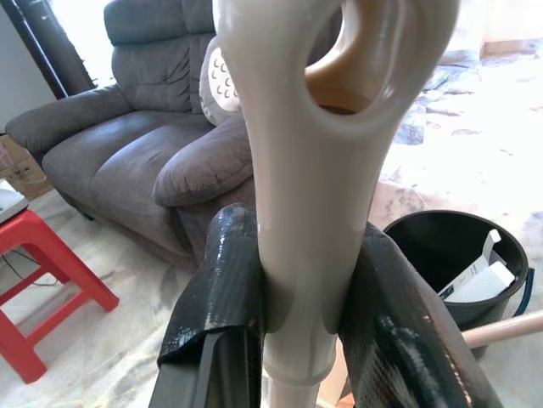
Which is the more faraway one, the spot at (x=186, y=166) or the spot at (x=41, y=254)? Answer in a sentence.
It's the spot at (x=41, y=254).
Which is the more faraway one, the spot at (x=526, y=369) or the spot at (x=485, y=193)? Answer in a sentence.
It's the spot at (x=485, y=193).
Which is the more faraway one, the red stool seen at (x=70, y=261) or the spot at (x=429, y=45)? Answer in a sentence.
It's the red stool seen at (x=70, y=261).
